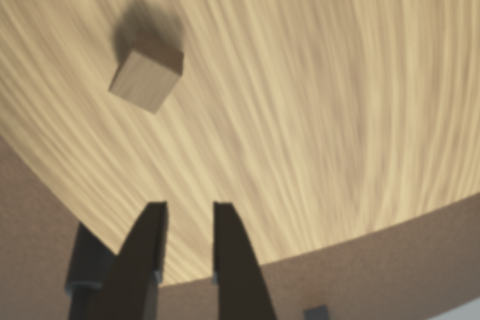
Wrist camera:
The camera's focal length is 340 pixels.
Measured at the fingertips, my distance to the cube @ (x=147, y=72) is 10.7 cm.
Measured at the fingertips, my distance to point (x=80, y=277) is 37.0 cm.
